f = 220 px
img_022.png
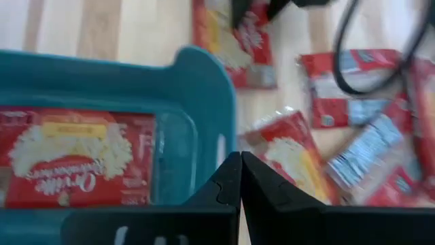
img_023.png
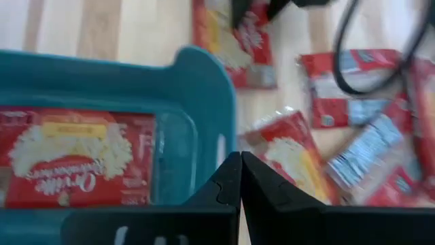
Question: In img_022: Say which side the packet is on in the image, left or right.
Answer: left

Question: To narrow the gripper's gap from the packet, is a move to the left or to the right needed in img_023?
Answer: left

